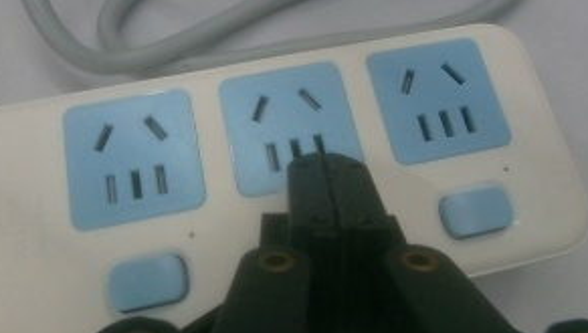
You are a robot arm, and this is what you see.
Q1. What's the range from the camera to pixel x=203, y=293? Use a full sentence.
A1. From the lens, pixel x=203, y=293 is about 0.105 m away.

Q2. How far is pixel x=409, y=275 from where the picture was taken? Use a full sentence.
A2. Pixel x=409, y=275 has a depth from the camera of 0.068 m.

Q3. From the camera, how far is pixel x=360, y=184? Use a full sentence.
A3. Pixel x=360, y=184 appears at a camera distance of 0.086 m.

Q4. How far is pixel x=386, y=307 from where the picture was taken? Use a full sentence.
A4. The scene depth at pixel x=386, y=307 is 0.071 m.

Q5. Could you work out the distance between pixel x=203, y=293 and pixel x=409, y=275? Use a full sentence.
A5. Pixel x=409, y=275 lies at a distance from pixel x=203, y=293 of about 0.056 m.

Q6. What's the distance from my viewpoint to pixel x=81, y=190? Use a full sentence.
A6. The photo places pixel x=81, y=190 at a depth of 0.110 m.

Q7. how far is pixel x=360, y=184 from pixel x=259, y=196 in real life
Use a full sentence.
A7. The estimated distance from pixel x=360, y=184 to pixel x=259, y=196 is 0.034 m.

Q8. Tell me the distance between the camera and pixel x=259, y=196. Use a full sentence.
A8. In camera coordinates, pixel x=259, y=196 has a depth of 0.112 m.

